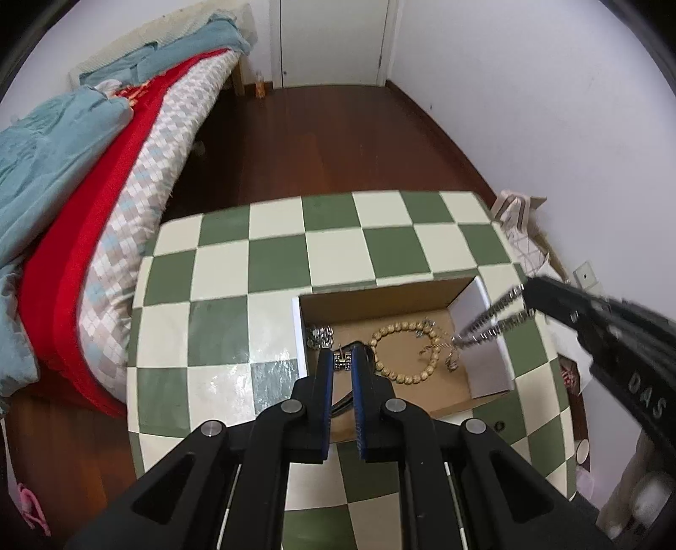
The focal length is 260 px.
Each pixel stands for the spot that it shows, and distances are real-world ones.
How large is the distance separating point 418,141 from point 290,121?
0.74 metres

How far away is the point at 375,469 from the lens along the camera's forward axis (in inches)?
7.96

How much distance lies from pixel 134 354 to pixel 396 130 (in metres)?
1.55

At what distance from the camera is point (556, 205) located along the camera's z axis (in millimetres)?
638

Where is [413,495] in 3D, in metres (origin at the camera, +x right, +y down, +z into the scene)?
(0.016, 0.046, 0.042)

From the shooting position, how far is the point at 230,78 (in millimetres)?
1356

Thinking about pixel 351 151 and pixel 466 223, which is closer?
pixel 466 223

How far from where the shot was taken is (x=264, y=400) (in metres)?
0.23

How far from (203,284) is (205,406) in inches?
5.56

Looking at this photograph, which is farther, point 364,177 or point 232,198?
point 364,177

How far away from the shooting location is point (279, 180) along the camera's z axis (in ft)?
3.29

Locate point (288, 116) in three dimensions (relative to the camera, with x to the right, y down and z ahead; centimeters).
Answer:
(-31.4, -102.9, 130.0)

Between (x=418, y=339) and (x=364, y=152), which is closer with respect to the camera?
(x=418, y=339)

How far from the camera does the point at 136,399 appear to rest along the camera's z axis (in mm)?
206

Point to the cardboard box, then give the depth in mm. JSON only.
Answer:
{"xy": [380, 291], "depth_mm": 223}

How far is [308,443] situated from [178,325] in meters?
0.26

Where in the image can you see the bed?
[106, 211]

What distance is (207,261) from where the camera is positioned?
0.29 metres

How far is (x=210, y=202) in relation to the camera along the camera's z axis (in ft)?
3.04
